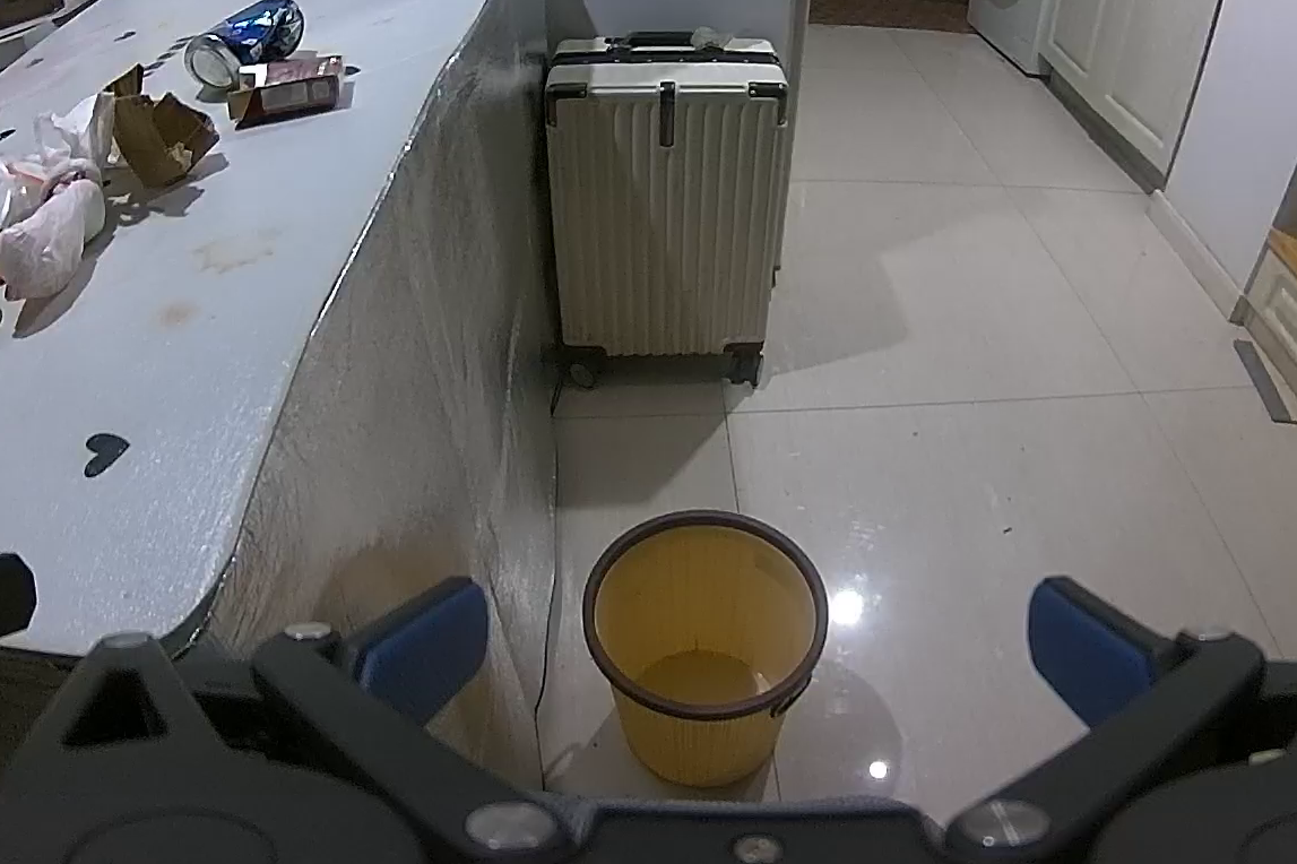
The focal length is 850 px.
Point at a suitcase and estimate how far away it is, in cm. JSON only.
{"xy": [667, 135], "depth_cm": 114.2}
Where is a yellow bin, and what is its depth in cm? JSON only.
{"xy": [705, 610], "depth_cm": 100.1}
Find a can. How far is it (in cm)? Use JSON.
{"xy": [266, 33], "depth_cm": 55.6}
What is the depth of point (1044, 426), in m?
1.43
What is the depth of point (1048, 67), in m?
2.64
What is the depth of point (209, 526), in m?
0.26
